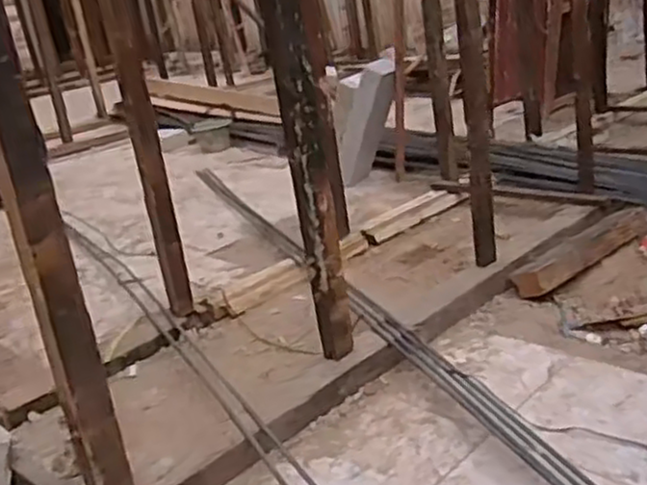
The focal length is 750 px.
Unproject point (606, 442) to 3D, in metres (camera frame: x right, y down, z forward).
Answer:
(0.580, 0.411, 1.505)

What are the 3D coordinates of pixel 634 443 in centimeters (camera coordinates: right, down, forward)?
(63.1, 40.9, 148.6)

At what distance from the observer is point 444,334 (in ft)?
6.95

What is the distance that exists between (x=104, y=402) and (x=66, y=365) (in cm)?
10.4

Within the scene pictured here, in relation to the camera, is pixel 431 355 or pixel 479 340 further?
pixel 479 340

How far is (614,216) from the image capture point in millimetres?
2490

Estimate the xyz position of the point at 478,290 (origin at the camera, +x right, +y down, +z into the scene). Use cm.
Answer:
(47.3, 14.6, 226.0)

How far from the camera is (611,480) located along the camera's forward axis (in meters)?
1.39

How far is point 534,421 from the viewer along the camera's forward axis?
5.336ft

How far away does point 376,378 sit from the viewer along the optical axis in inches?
74.94

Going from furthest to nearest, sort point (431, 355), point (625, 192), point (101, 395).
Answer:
1. point (625, 192)
2. point (431, 355)
3. point (101, 395)

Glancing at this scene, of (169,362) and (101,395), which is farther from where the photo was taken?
(169,362)

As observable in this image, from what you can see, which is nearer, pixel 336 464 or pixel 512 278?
pixel 336 464

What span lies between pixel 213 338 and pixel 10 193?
3.642 ft

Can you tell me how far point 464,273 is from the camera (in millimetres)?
2491

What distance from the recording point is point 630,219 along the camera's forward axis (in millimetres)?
2472

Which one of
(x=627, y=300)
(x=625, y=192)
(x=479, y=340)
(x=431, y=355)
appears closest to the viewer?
(x=431, y=355)

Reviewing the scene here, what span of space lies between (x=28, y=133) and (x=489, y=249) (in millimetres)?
1410

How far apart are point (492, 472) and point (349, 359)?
1.666 ft

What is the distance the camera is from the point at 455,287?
8.048ft

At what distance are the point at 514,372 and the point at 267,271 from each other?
1.11m

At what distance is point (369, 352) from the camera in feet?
6.22

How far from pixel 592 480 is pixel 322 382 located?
0.67m
